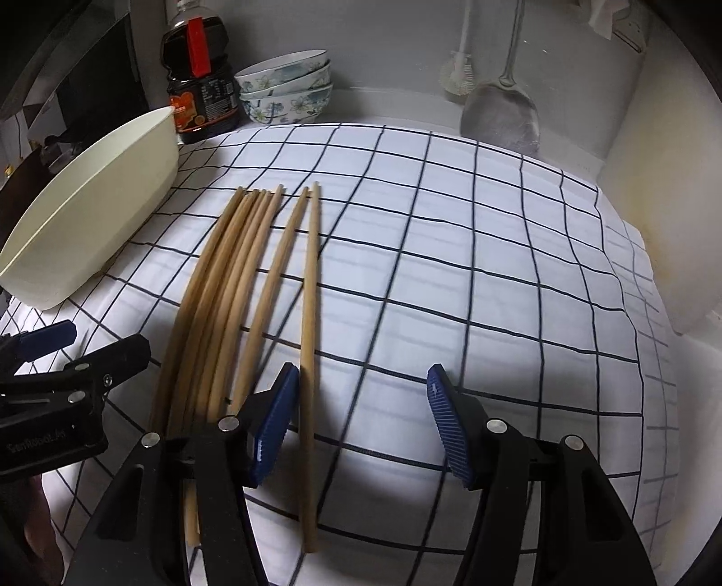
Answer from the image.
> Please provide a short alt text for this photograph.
Thin wooden sticks lie on a checked cloth in front of a robotic gripper, with kitchen items in the background.
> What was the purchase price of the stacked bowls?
The photo cannot tell.
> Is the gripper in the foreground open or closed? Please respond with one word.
Open
> Depth to the white checked cloth near (x=474, y=271), please. [meters] Number only.
0.16
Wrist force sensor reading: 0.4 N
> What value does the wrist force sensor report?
It reports 0.4 N.
